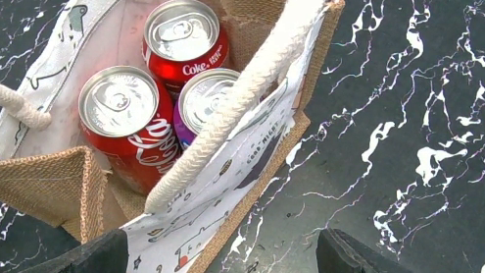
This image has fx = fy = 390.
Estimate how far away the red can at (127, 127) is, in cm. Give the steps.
Actual size: about 5.9 cm
Opposite edges: (101, 151), (167, 92)
Apparent size = sqrt((167 - 101)^2 + (151 - 92)^2) = 89 px
Distance = focal length * actual size / apparent size = 390 * 5.9 / 89 = 25.9 cm
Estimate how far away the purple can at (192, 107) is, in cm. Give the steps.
Actual size: about 5.3 cm
Opposite edges: (176, 131), (220, 68)
Apparent size = sqrt((220 - 176)^2 + (131 - 68)^2) = 77 px
Distance = focal length * actual size / apparent size = 390 * 5.3 / 77 = 26.8 cm
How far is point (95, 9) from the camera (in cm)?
24.4
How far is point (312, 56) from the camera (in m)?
0.26
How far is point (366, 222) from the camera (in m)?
0.35
